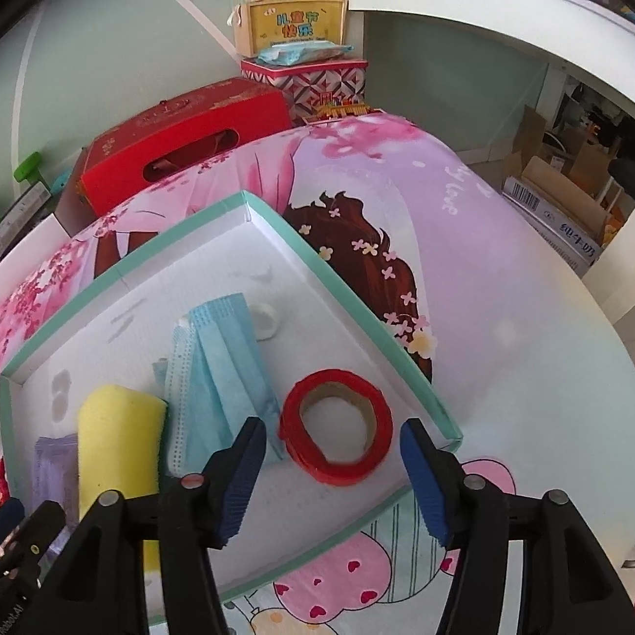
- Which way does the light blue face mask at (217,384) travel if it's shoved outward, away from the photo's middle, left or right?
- left
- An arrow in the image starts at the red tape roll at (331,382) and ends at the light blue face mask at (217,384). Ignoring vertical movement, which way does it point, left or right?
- left
